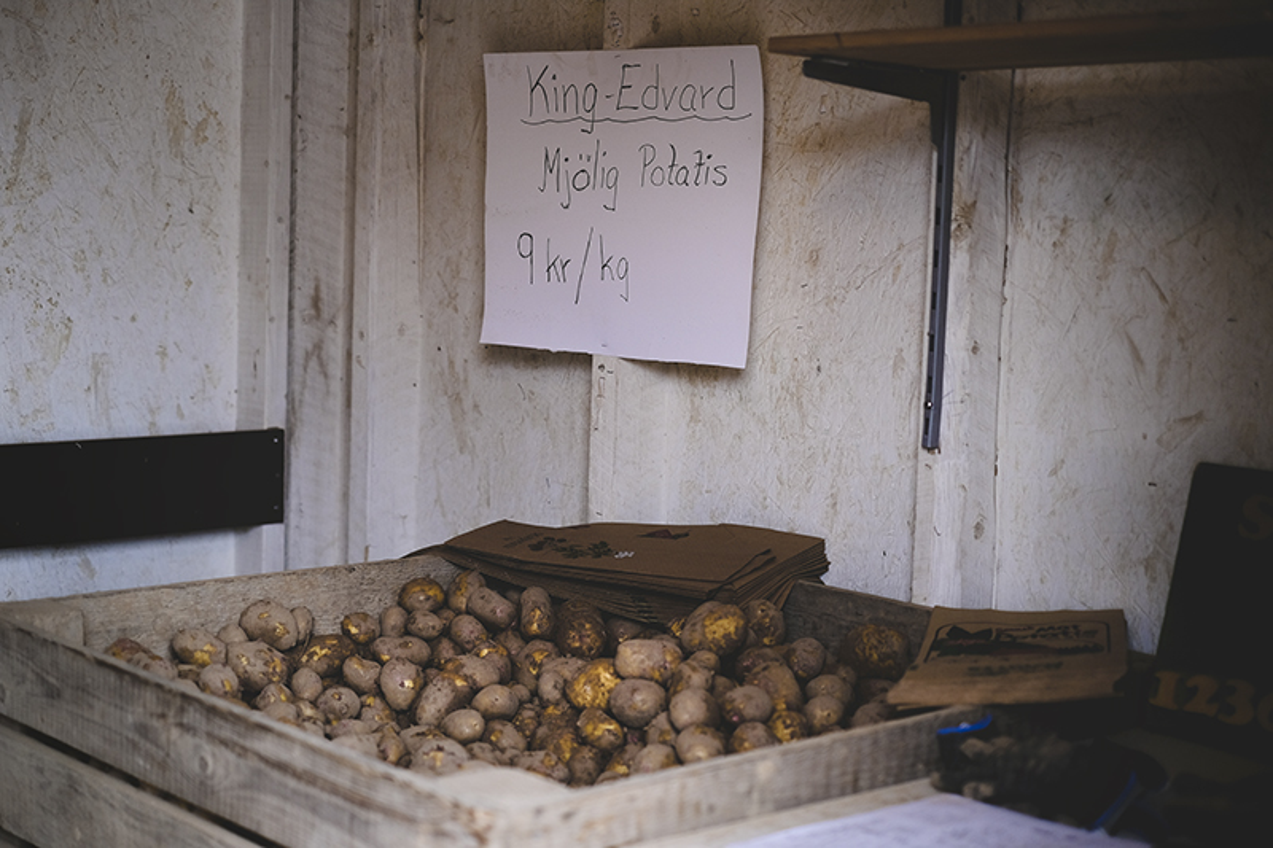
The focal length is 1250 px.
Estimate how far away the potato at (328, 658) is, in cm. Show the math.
Opposite edges: (340, 633), (318, 674)
Actual size ≈ 10.4 cm
Apparent size = √((340 - 318)² + (674 - 633)²) = 47 px
Depth = focal length · actual size / apparent size = 1250 · 10.4 / 47 = 276.6 cm
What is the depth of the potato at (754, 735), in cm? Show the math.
Opposite edges: (729, 748), (776, 737)
Actual size ≈ 8.4 cm
Apparent size = √((776 - 729)² + (748 - 737)²) = 48 px
Depth = focal length · actual size / apparent size = 1250 · 8.4 / 48 = 218.8 cm
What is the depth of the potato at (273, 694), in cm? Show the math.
Opposite edges: (253, 702), (292, 693)
Actual size ≈ 8.2 cm
Apparent size = √((292 - 253)² + (702 - 693)²) = 40 px
Depth = focal length · actual size / apparent size = 1250 · 8.2 / 40 = 256.2 cm
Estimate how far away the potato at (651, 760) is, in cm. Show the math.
Opposite edges: (631, 768), (677, 756)
Actual size ≈ 8.0 cm
Apparent size = √((677 - 631)² + (768 - 756)²) = 48 px
Depth = focal length · actual size / apparent size = 1250 · 8.0 / 48 = 208.3 cm
